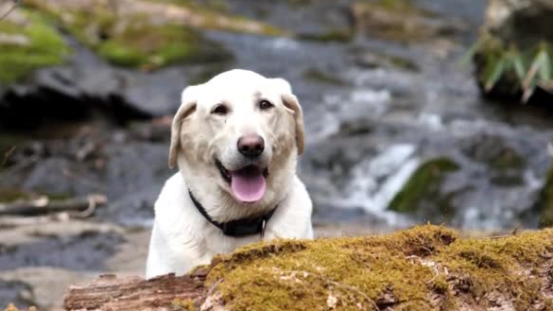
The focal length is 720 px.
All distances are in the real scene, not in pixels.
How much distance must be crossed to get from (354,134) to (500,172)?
312cm

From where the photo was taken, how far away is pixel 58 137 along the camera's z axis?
43.7 ft

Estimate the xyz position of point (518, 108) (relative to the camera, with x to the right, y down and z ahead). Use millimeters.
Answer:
(4525, -884, 13484)

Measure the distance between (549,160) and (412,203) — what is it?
213 centimetres

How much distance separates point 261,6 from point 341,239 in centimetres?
2349

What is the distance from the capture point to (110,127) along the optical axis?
45.5 feet

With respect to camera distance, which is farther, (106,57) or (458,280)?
(106,57)

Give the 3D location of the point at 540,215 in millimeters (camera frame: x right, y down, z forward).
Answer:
(3315, 760, 9061)

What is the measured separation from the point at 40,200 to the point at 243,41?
1017 cm

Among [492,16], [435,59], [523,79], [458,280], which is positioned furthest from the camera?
[435,59]

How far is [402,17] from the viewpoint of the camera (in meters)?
23.5

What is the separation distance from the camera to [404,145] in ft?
39.2

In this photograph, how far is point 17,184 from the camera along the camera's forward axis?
37.5 feet

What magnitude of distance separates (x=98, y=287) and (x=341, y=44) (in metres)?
17.4

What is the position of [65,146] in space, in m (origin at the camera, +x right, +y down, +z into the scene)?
(-3.73, -0.15, 12.73)

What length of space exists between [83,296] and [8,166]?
999 centimetres

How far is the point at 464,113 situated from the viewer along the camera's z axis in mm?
13385

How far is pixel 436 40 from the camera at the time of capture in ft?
71.0

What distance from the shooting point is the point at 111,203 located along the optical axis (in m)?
10.9

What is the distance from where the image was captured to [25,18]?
16.8 meters

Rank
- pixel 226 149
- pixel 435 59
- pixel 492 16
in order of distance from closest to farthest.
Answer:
1. pixel 226 149
2. pixel 492 16
3. pixel 435 59

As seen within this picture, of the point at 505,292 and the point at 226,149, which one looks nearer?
the point at 505,292
